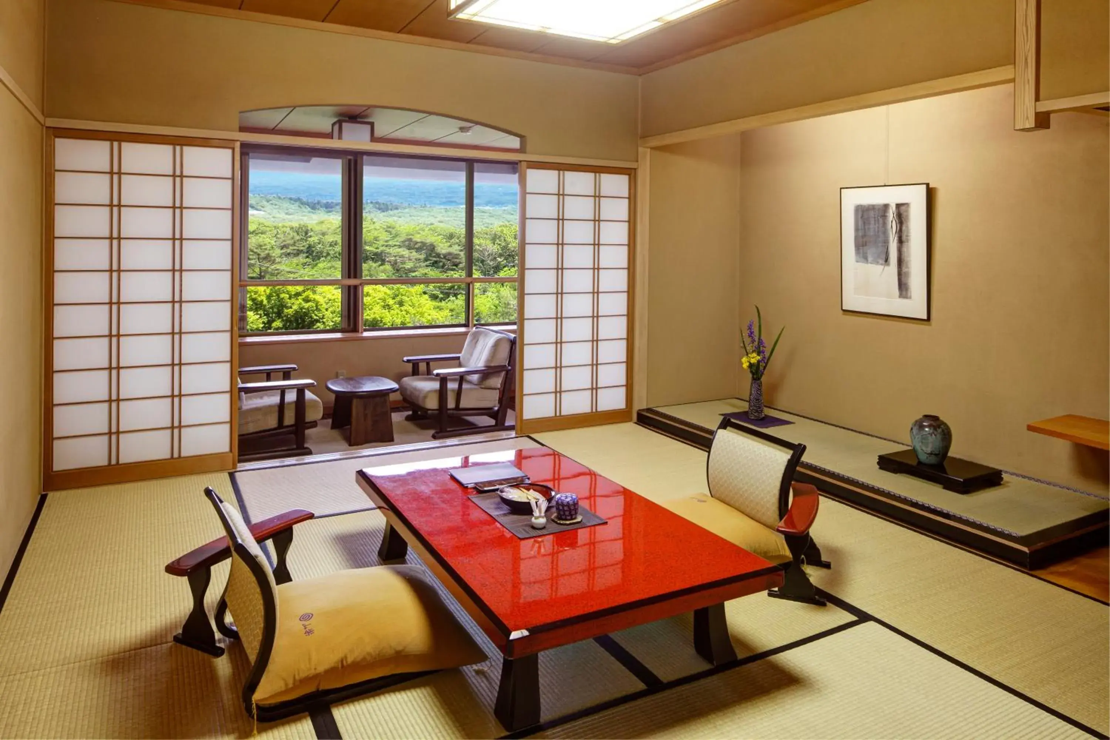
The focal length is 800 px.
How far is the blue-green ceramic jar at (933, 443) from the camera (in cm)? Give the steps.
Edges: (930, 414), (930, 465)
Real size ≈ 27.2 cm
Size in the image = 465 - 414 = 51 px
Depth = focal length × real size / size in the image = 800 × 27.2 / 51 = 426.7 cm
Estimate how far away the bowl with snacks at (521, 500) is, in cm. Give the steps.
Edges: (499, 496), (554, 492)
Real size ≈ 21.2 cm
Size in the image = √((554 - 499)² + (496 - 492)²) = 55 px
Depth = focal length × real size / size in the image = 800 × 21.2 / 55 = 308.4 cm
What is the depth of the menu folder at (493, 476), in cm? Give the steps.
Edges: (455, 480), (524, 473)
Real size ≈ 29.5 cm
Size in the image = √((524 - 455)² + (480 - 473)²) = 69 px
Depth = focal length × real size / size in the image = 800 × 29.5 / 69 = 342.0 cm
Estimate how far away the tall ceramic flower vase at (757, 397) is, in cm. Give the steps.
Edges: (754, 379), (756, 420)
Real size ≈ 29.8 cm
Size in the image = √((756 - 754)² + (420 - 379)²) = 41 px
Depth = focal length × real size / size in the image = 800 × 29.8 / 41 = 581.5 cm
